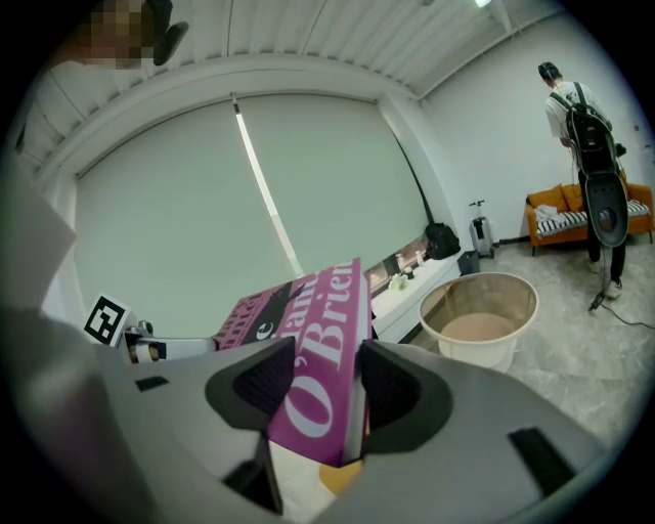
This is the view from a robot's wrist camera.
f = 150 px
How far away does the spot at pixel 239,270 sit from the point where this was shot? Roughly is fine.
836 mm
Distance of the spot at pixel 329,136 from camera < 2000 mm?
yes
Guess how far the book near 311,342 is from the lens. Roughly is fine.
102 mm
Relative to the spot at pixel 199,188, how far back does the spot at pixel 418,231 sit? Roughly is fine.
801 mm
